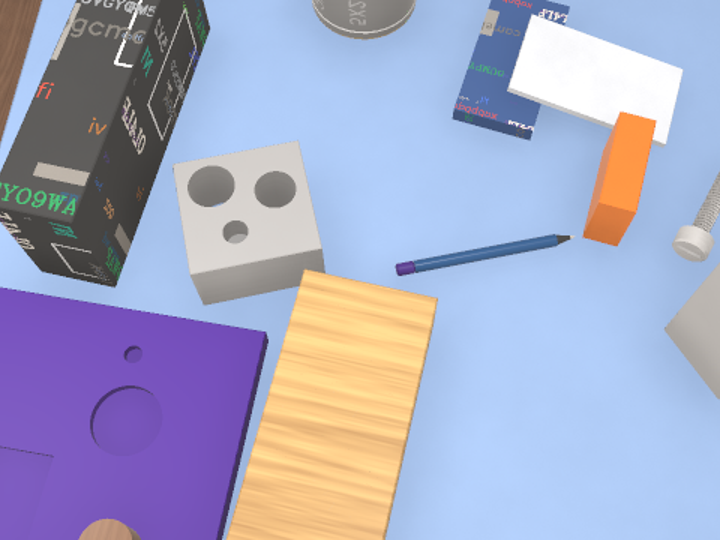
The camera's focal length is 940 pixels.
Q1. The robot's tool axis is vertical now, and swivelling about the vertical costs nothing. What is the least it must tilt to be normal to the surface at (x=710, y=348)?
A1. ~90 degrees

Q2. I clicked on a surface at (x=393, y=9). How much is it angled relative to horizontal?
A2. ~90 degrees

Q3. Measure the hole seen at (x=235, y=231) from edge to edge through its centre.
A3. ~1.5 cm

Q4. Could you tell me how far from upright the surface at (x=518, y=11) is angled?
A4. ~90 degrees

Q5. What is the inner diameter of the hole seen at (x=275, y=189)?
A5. ~2.5 cm

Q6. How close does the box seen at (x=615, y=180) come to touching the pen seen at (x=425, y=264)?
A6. ~0.6 cm

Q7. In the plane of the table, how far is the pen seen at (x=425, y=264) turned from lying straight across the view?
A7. ~11 degrees

